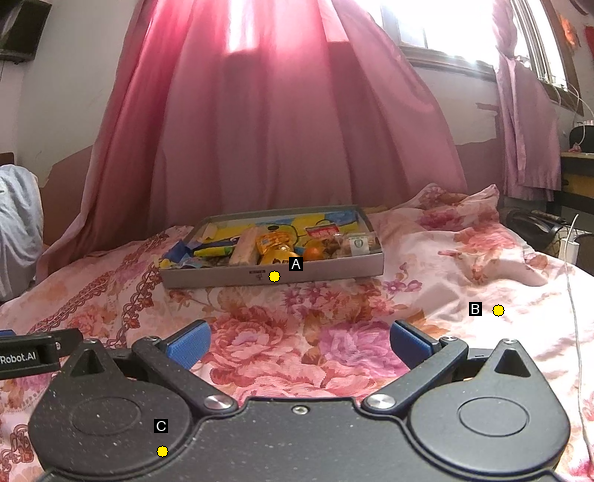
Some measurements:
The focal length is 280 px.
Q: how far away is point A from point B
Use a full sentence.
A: Point B and point A are 33.1 cm apart.
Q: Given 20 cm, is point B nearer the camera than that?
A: Nope.
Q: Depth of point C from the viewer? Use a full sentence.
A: The depth of point C is 3.7 cm.
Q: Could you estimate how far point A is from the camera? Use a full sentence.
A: The distance between the camera and point A comes out to 40.2 cm.
